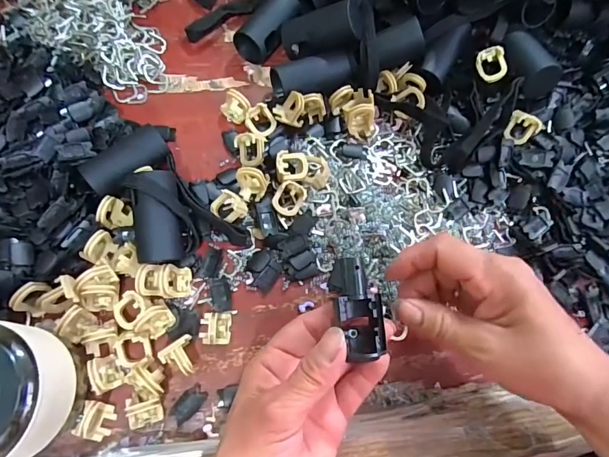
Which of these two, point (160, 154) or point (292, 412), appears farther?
point (160, 154)

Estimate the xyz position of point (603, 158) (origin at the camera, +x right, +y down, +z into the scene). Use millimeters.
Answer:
(251, -59, 350)

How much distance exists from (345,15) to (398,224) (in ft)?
0.53

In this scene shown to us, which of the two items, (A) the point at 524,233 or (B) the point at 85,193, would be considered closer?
(B) the point at 85,193

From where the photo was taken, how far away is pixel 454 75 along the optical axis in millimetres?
353

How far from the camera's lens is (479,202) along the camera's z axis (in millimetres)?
330

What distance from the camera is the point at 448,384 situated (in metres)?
0.29

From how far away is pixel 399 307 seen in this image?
0.24 m

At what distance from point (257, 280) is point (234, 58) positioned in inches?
7.70

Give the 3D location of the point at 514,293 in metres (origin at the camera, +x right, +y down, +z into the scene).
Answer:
(0.105, 0.032, 0.207)

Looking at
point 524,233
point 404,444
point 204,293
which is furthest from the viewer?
point 524,233

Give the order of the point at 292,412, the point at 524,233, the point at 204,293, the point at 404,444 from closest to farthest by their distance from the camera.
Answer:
the point at 292,412, the point at 404,444, the point at 204,293, the point at 524,233

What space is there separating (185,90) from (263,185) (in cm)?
11.5

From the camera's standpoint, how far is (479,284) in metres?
0.21

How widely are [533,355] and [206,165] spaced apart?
25.4 cm

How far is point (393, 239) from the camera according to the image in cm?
30.6

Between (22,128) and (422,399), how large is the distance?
33.7cm

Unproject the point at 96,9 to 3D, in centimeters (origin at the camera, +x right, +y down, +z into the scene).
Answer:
(-17.2, -18.1, 33.6)

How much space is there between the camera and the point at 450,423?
0.27m

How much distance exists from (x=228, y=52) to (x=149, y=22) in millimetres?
75

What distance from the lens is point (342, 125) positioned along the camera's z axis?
342 mm

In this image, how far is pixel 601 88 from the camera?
350 millimetres

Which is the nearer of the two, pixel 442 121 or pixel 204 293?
pixel 204 293
